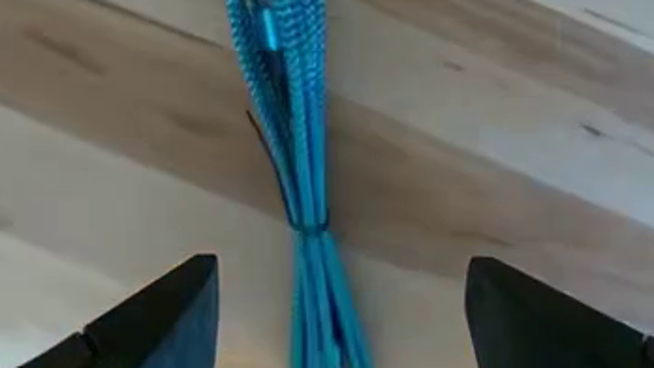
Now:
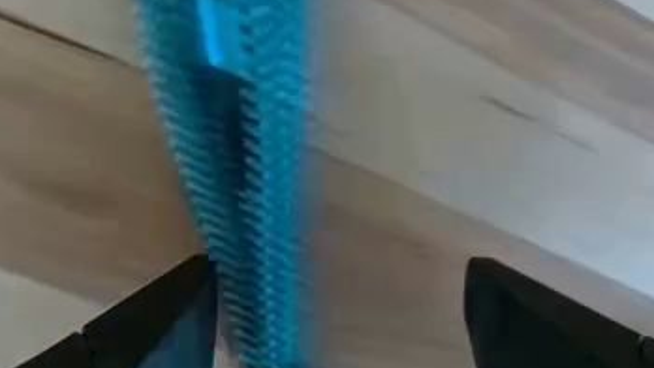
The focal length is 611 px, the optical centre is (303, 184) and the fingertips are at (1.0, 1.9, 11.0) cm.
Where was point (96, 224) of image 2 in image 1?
[212, 141]
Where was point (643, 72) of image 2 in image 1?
[549, 42]
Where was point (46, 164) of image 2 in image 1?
[183, 107]
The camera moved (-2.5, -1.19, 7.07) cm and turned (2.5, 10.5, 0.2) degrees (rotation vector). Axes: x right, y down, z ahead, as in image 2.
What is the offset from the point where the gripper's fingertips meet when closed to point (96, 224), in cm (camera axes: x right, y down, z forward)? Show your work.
In image 1: (212, 141)
Lens distortion: small
Without the rotation = (212, 141) rotated by (-2.5, -10.5, -0.2) degrees = (93, 167)
Shift in y = 167 - 224 = -57 px
Pixels from centre = 167 - 184 = -17 px
Depth = (focal length * move down - pixels from centre * move ahead) / shift = (611 * (-1.19) - (-17) * 7.07) / (-57) = (-727.09 - (-120.19)) / (-57) = -606.9 / (-57) = 10.6 cm
Right of the camera = (x - centre x) * depth / focal length = (96 - 303) * 10.6 / 611 = -3.6 cm
Down from the camera = (y - centre y) * depth / focal length = (224 - 184) * 10.6 / 611 = 0.7 cm
From the fingertips = (right, down, depth) - fingertips = (-3.6, 0.7, 10.6) - (1.0, 1.9, 11.0) = (-4.6, -1.2, -0.4) cm
Between the fingers? maybe
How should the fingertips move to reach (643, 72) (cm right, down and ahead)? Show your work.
In image 1: (549, 42)
Lens distortion: small
Without the rotation = (549, 42) rotated by (-2.5, -10.5, -0.2) degrees = (425, 76)
Shift in x = 425 - 643 = -218 px
Pixels from centre = 425 - 303 = 122 px
Depth = (focal length * move right - pixels from centre * move ahead) / shift = (611 * (-2.5) - 122 * 7.07) / (-218) = (-1527.5 - 862.54) / (-218) = -2390.04 / (-218) = 11.0 cm
Right of the camera = (x - centre x) * depth / focal length = (643 - 303) * 11.0 / 611 = 6.1 cm
Down from the camera = (y - centre y) * depth / focal length = (72 - 184) * 11.0 / 611 = -2.0 cm
From the fingertips = (right, down, depth) - fingertips = (6.1, -2.0, 11.0) - (1.0, 1.9, 11.0) = (5.1, -3.9, 0.0) cm
Between the fingers? no
